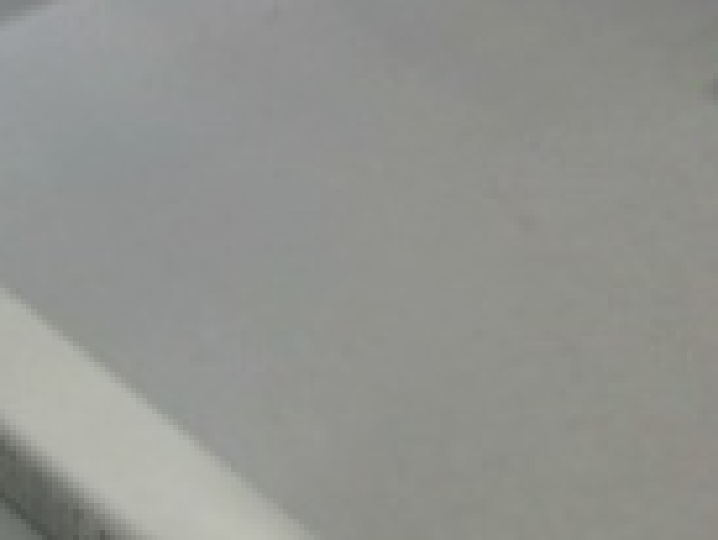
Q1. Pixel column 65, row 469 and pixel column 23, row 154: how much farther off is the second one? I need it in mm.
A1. 68

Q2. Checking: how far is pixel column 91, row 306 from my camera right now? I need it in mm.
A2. 193

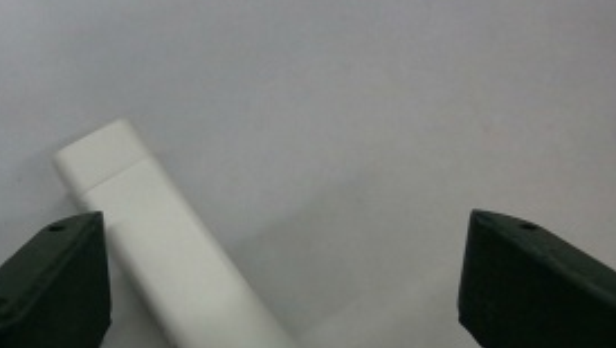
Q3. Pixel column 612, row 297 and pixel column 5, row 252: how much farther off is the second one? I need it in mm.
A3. 35

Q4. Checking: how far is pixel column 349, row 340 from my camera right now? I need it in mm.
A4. 123

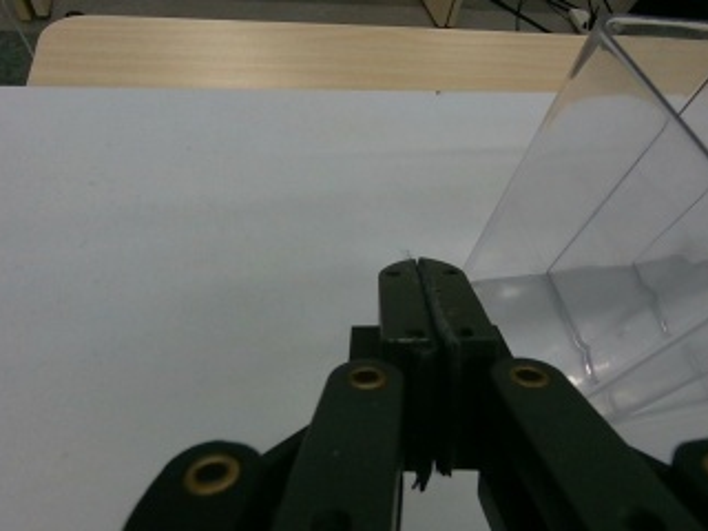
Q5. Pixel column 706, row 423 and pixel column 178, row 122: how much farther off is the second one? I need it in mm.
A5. 47

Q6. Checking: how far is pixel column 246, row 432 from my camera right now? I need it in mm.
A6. 136

